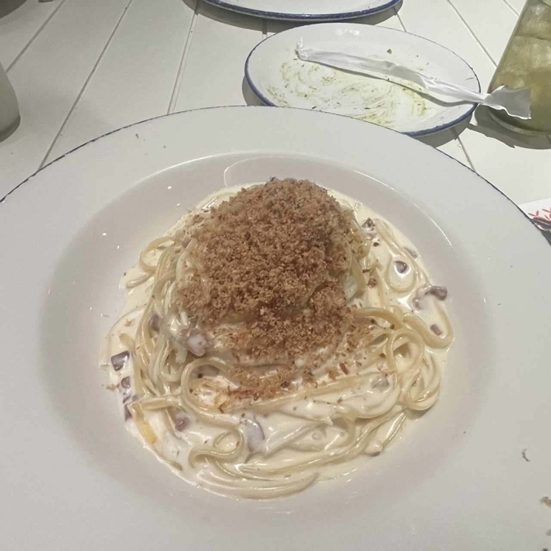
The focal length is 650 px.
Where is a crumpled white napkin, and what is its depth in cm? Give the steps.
Location: (426, 82)
Opposite edges: (296, 49), (529, 106)
Size in the image = sqrt((529 - 296)^2 + (106 - 49)^2) = 240 px
Actual size: about 16.2 cm
Distance = focal length * actual size / size in the image = 650 * 16.2 / 240 = 43.9 cm
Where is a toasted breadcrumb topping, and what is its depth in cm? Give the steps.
Location: (273, 273)
Opposite edges: (244, 382), (300, 180)
Size in the image = sqrt((300 - 244)^2 + (382 - 180)^2) = 210 px
Actual size: about 10.4 cm
Distance = focal length * actual size / size in the image = 650 * 10.4 / 210 = 32.2 cm
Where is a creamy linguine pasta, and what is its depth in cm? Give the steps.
Location: (276, 338)
Opposite edges: (122, 397), (438, 286)
Size in the image = sqrt((438 - 122)^2 + (397 - 286)^2) = 335 px
Actual size: about 16.7 cm
Distance = focal length * actual size / size in the image = 650 * 16.7 / 335 = 32.4 cm
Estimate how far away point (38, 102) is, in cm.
43.4
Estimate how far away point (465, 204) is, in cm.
34.2
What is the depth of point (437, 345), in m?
0.331
